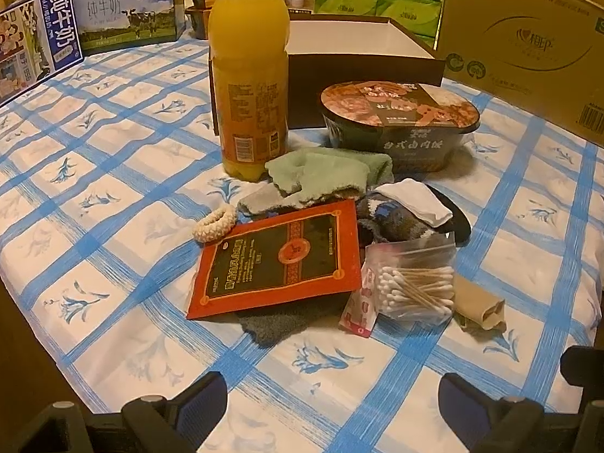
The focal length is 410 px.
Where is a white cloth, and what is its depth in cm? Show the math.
Location: (408, 191)
Edge pixels: (393, 183), (449, 219)
Size in the image = sqrt((449 - 393)**2 + (219 - 183)**2) = 67 px
Real size ~ 7.3 cm
Depth = focal length * real size / size in the image = 410 * 7.3 / 67 = 44.7 cm
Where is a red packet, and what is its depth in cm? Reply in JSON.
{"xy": [296, 255], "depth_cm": 36.1}
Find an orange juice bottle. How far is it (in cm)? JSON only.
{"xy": [248, 27], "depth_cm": 34.9}
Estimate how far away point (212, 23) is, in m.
0.35
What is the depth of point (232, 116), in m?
0.42
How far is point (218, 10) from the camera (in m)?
0.34
